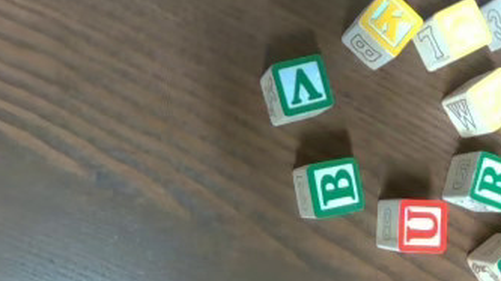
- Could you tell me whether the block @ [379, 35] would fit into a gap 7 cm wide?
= yes
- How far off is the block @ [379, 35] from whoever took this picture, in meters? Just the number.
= 0.278
